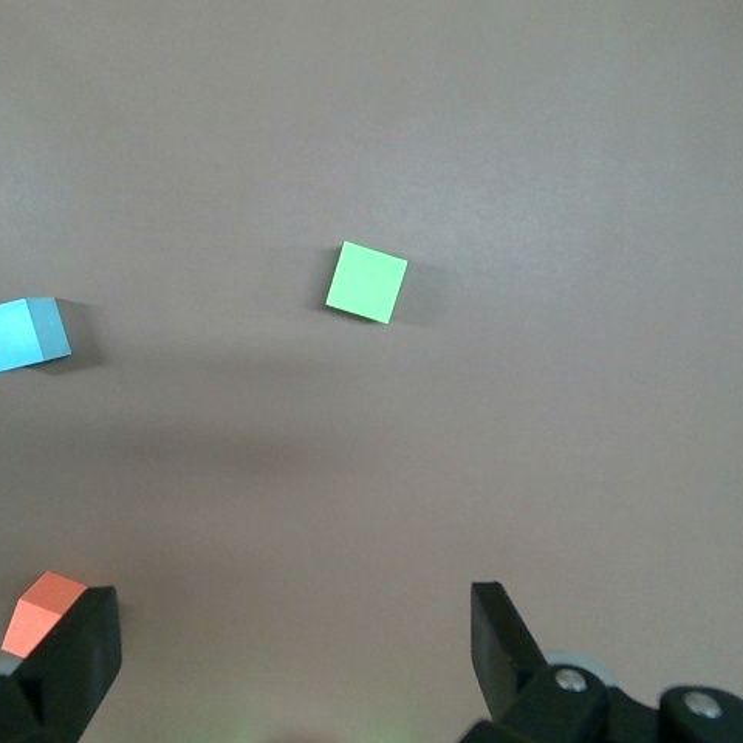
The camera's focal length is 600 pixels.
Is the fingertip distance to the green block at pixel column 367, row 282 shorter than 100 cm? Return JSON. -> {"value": true}
